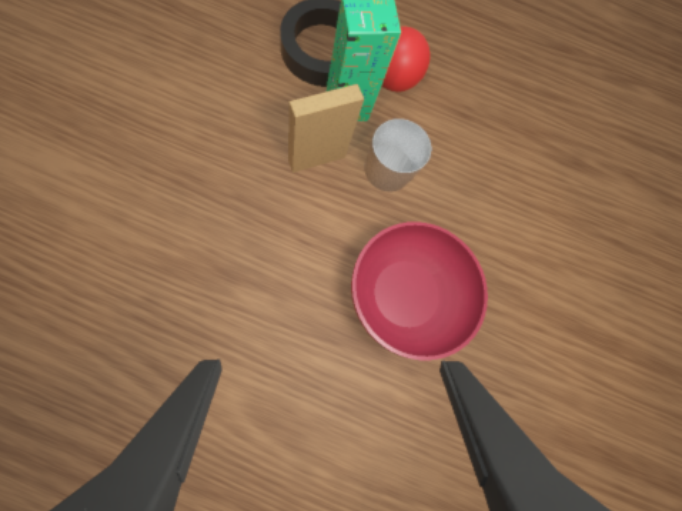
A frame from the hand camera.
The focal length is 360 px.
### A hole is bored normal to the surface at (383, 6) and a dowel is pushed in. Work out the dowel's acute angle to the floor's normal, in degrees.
0°

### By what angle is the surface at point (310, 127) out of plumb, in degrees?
0°

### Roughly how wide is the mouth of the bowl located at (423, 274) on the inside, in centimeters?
13 centimeters

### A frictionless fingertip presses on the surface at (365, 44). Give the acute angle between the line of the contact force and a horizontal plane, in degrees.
0°

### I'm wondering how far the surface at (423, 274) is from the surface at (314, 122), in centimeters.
19 centimeters

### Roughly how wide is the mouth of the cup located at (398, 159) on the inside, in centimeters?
6 centimeters

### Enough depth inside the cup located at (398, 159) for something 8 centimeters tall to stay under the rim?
No

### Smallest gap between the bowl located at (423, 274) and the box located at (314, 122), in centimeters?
10 centimeters

